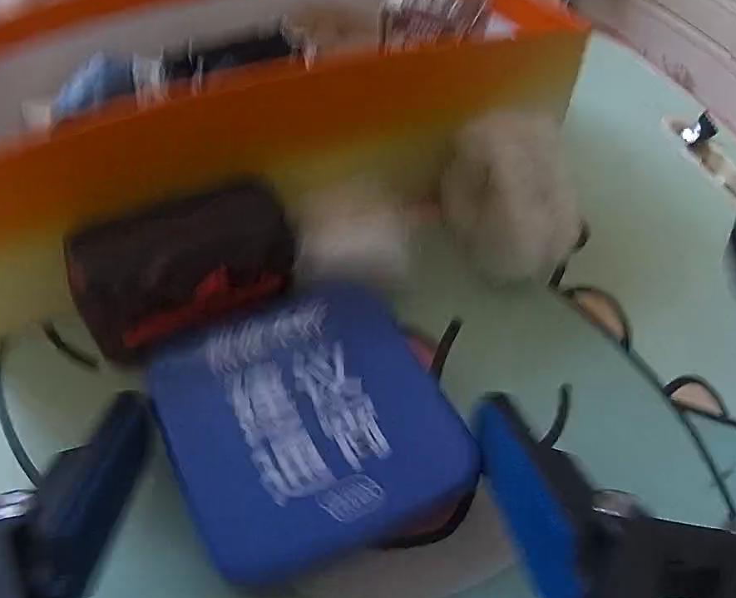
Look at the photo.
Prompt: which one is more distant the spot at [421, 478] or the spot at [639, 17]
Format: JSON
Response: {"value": "spot at [639, 17]"}

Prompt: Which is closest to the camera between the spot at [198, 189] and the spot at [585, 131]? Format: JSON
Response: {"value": "spot at [198, 189]"}

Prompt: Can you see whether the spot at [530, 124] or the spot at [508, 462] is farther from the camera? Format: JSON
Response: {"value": "spot at [530, 124]"}

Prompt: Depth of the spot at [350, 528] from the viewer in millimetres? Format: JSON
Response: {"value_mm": 97}

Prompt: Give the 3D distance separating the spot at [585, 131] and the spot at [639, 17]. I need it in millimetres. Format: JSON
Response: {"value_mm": 891}

